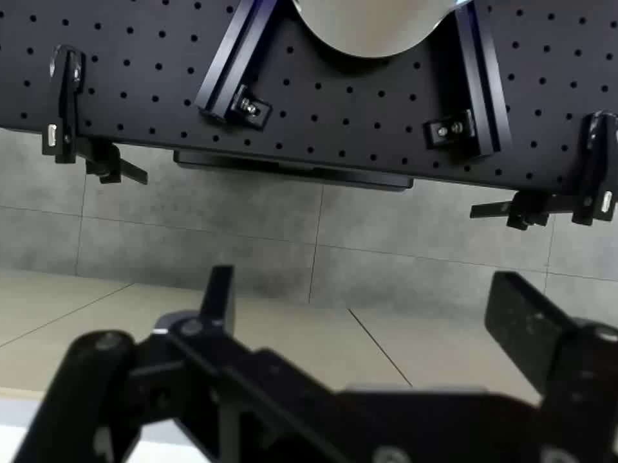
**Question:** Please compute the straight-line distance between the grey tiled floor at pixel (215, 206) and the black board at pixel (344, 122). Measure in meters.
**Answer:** 0.832 meters

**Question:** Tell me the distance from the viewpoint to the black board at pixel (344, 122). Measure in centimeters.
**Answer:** 42.3 centimeters

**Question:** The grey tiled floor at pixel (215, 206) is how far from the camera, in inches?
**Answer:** 47.6 inches

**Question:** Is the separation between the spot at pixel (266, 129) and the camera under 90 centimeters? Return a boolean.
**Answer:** true

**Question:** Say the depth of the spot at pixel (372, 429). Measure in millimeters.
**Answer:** 75 millimeters

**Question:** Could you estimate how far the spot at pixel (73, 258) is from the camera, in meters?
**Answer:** 1.197 meters

